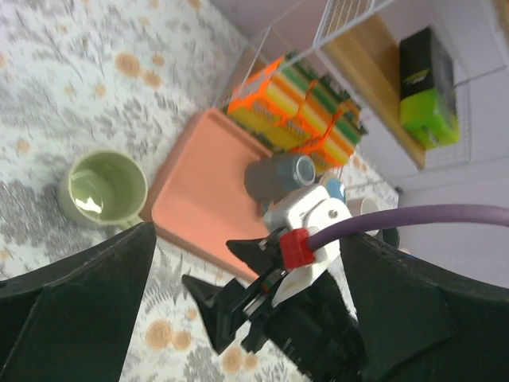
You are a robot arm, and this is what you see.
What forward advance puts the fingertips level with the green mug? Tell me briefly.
Close to 19.4 centimeters.
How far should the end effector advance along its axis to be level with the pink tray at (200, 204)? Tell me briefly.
23.1 centimeters in the pointing direction.
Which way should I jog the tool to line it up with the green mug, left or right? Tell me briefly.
Going by the photo, left.
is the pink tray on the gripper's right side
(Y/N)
N
